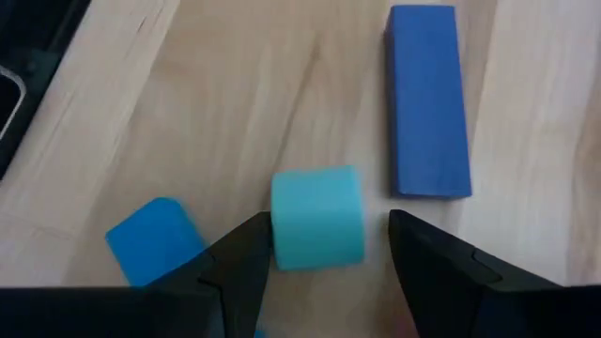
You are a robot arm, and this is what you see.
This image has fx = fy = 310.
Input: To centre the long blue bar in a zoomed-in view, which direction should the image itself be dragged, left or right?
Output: left
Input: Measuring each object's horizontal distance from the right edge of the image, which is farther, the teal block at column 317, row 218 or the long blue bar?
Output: the teal block
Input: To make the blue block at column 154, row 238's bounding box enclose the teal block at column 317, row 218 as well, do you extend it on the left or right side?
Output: right
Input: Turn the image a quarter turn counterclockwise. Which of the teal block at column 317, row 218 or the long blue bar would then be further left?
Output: the long blue bar
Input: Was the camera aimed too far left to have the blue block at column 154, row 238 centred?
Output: no
